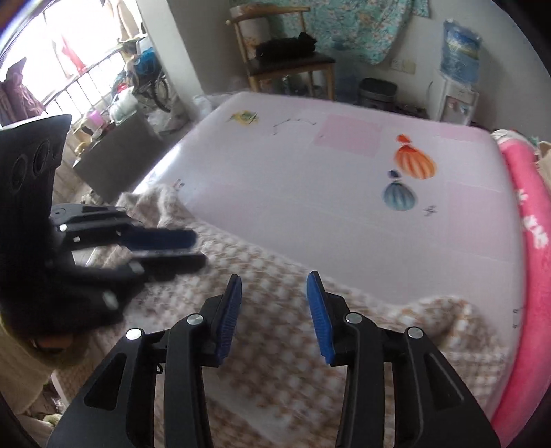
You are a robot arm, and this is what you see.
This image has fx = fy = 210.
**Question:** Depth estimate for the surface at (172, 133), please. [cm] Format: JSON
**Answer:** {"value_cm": 142.0}

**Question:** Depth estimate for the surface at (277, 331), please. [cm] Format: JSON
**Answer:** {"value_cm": 13.0}

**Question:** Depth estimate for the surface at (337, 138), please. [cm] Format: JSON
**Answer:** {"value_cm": 29.6}

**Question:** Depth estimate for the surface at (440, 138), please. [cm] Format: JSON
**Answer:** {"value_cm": 24.7}

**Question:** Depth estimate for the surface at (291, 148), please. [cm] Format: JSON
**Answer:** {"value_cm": 29.8}

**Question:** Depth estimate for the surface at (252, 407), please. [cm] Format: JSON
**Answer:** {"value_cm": 10.7}

